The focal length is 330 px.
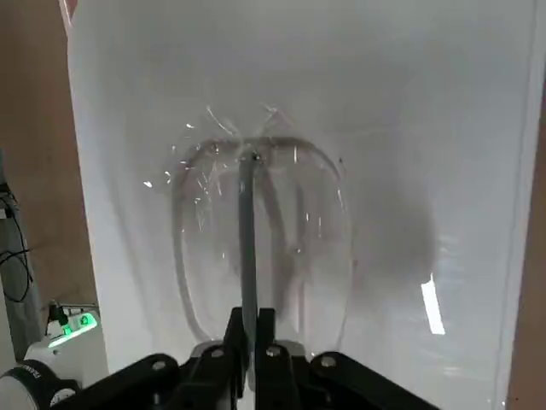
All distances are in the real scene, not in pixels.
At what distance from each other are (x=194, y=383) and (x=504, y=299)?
171 millimetres

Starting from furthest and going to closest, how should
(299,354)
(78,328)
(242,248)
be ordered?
(78,328), (242,248), (299,354)

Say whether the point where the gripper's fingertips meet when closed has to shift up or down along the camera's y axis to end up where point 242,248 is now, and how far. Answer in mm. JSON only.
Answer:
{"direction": "up", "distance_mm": 34}

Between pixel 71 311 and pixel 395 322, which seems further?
pixel 71 311

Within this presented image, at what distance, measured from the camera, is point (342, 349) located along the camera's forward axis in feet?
0.63

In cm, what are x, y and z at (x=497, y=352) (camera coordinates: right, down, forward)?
(12.9, 8.4, 18.9)

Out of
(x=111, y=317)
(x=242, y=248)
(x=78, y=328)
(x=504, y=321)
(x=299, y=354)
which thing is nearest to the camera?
(x=299, y=354)

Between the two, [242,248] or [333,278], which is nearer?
[242,248]

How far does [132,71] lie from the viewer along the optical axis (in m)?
0.19

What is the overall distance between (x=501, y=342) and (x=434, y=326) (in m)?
0.04

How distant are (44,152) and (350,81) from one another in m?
0.64

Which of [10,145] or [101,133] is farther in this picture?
[10,145]

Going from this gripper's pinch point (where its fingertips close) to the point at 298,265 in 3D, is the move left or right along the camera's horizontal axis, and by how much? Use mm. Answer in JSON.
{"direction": "right", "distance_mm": 22}

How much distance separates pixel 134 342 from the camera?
219 millimetres

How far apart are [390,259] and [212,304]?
110 millimetres

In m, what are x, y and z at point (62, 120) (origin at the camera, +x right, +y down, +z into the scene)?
(-0.366, -0.150, 0.567)

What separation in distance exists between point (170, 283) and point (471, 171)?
184mm

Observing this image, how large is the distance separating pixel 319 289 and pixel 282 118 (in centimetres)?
9.9

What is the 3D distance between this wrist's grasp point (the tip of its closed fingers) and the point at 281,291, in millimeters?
39

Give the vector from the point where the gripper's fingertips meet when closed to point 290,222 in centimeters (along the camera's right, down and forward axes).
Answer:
(1.8, -4.6, 3.0)

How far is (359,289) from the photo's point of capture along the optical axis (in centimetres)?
18.9

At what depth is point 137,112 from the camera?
19.3 centimetres

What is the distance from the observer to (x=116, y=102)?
0.627ft

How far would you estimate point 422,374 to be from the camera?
19.0cm

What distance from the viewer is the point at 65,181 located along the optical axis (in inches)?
23.37

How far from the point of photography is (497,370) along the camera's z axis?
0.635 ft

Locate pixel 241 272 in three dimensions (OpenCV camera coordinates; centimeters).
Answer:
(-1.5, 3.1, 15.7)
